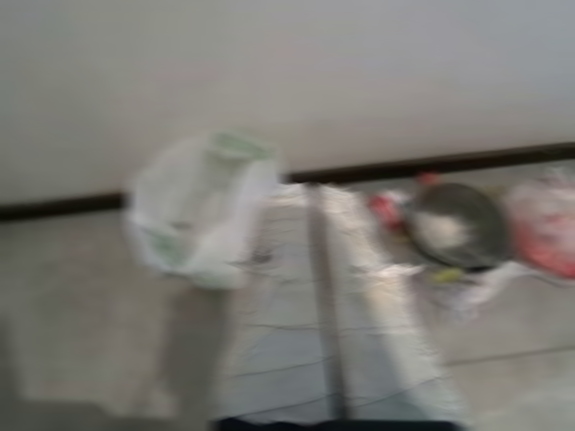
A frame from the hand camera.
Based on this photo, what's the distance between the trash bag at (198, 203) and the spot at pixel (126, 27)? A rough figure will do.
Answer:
About 269 millimetres.
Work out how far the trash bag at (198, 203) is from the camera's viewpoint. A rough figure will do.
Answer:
The depth is 723 millimetres.
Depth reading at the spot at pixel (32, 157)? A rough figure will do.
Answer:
I'd estimate 743 millimetres.
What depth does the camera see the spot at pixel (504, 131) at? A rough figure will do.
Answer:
Approximately 879 millimetres.
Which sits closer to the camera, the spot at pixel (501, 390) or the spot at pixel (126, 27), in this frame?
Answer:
The nearer one is the spot at pixel (126, 27).
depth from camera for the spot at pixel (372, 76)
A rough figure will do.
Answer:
712 millimetres, roughly.
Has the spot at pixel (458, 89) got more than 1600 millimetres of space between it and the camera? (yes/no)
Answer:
No.
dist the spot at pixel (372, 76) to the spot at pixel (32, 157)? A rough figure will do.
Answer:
I get 555 millimetres.
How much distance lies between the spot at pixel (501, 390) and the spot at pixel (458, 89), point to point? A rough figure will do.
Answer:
Somewhere around 485 millimetres.
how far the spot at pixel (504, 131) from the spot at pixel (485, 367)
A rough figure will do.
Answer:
That's roughly 431 millimetres.
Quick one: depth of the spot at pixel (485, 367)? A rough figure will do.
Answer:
It's 748 millimetres away.
